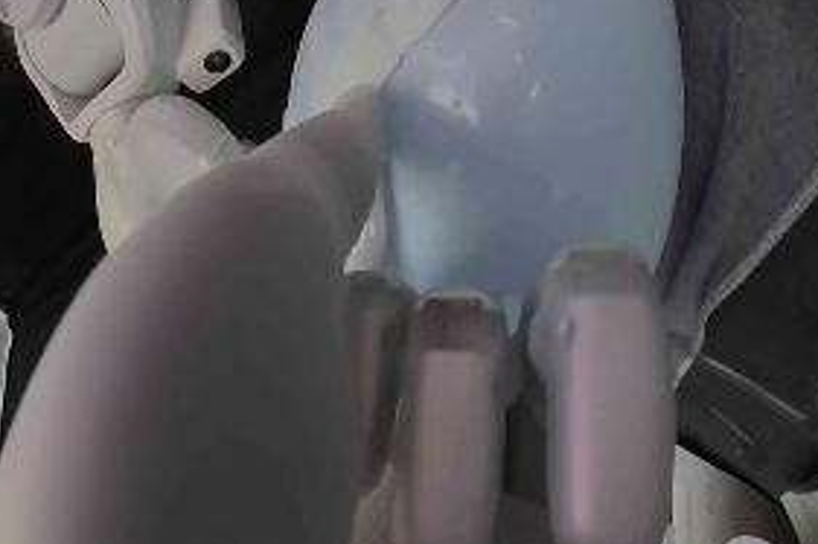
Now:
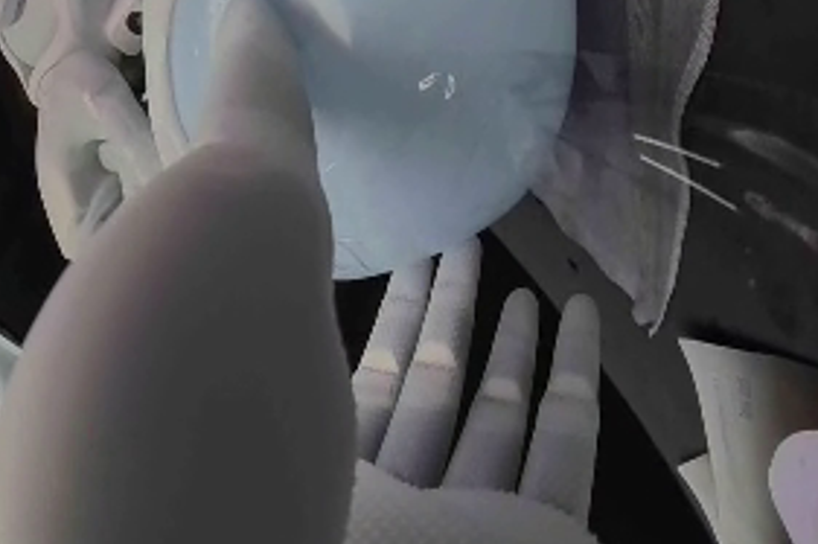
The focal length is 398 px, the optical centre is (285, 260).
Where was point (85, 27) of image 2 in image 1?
[157, 62]
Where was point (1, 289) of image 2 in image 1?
out of view
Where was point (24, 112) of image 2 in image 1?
[13, 62]
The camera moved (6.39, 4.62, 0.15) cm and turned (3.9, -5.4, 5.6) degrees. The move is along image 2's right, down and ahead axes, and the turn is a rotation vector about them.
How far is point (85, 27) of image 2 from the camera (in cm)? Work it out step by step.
In image 1: (157, 62)
Lens distortion: too large to triangulate
Estimated depth ≈ 20.9 cm
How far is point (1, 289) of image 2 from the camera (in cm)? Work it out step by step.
In image 1: out of view, so can't triangulate
Estimated depth ≈ 138.1 cm
